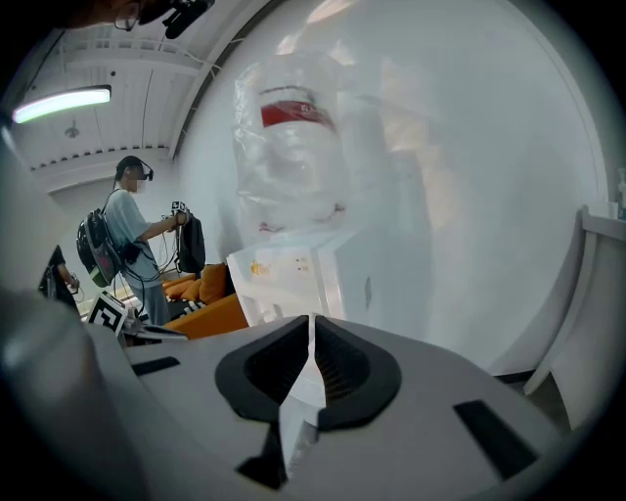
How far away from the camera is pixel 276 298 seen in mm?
245

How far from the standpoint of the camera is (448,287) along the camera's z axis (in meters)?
0.361

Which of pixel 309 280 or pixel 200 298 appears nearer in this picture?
pixel 309 280

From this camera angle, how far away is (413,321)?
439 mm

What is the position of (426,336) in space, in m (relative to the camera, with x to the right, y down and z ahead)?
(0.419, 0.333, 0.418)

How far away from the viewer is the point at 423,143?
31.4cm

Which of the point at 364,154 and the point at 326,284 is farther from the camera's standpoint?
the point at 364,154

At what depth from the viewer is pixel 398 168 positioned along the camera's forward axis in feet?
1.236

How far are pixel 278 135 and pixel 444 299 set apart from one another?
0.640 m

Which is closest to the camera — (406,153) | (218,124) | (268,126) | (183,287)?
(268,126)

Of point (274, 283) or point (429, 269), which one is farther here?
point (429, 269)

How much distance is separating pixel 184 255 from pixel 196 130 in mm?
1546

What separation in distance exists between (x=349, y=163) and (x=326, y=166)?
0.220m

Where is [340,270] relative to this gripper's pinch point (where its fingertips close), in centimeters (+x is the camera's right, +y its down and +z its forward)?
(4.0, -2.3, 7.2)

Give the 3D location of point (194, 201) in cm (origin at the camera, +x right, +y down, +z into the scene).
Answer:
(-149.4, -56.6, 149.9)

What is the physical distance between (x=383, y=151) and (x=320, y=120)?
245 millimetres

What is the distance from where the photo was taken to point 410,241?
15.98 inches

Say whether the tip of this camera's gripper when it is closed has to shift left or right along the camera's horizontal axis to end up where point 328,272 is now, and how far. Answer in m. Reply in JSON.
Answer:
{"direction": "right", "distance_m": 0.024}

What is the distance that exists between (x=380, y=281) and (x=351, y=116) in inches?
22.69

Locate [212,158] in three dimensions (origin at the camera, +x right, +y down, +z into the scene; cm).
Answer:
(-88.4, -77.3, 102.4)

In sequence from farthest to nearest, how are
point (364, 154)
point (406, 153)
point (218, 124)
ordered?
1. point (218, 124)
2. point (364, 154)
3. point (406, 153)

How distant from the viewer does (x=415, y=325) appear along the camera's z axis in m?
0.437

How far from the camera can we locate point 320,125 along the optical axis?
0.820ft

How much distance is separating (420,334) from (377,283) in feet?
0.878

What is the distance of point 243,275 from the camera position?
293 millimetres

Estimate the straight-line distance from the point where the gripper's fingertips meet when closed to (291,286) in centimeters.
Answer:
11.1

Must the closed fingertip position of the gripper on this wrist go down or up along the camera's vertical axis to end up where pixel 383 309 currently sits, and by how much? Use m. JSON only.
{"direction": "down", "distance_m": 0.182}
